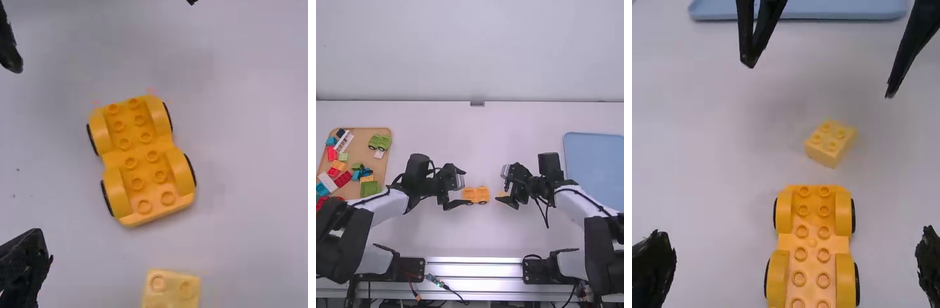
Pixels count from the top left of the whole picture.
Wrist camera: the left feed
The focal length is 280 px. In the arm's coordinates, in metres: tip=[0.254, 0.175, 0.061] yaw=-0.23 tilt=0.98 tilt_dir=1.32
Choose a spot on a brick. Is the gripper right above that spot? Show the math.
Brick: pixel (171, 290)
Spot straight below the gripper: (179, 271)
Gap right in the image ≈ -0.005 m
Gap up in the image ≈ -0.011 m
Image right, in the arm's axes = (cos(yaw), sin(yaw)) = (cos(-0.23), sin(-0.23)) = (0.974, -0.228)
Image up, in the arm's axes = (-sin(yaw), cos(yaw)) = (0.228, 0.974)
Move = gap right * image right + gap up * image up = -0.005 * (0.974, -0.228) + (-0.011) * (0.228, 0.974) = (-0.007, -0.010) m
New position = tip + move = (0.254, 0.175) + (-0.007, -0.010) = (0.247, 0.165) m
Length of the move = sqrt((-0.007)^2 + (-0.010)^2) = 0.012 m
Lined up (within 0.02 m)? 0.012 < 0.02, so yes
